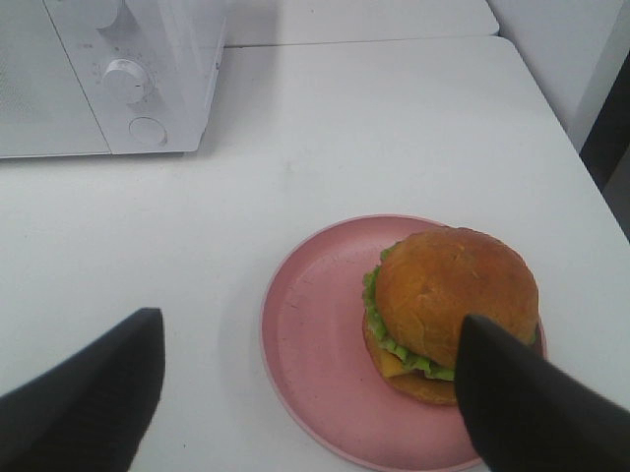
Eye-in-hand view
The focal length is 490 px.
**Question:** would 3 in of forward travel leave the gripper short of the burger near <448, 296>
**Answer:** yes

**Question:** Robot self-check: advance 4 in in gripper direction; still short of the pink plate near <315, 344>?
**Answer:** yes

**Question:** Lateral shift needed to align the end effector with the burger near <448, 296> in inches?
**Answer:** 3.2 in to the right

